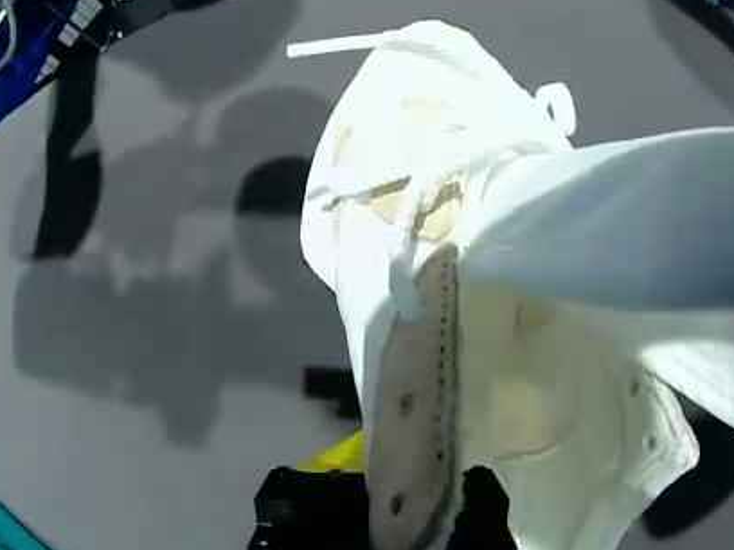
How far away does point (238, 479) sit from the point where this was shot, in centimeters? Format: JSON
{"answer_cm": 20.5}
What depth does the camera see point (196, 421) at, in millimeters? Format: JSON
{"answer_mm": 217}
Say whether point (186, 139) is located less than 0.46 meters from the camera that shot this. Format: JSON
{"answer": true}
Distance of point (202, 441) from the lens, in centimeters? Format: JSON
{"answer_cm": 21.4}
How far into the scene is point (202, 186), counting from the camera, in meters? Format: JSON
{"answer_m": 0.244}
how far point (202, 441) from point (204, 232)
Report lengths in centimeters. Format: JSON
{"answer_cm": 13.6}
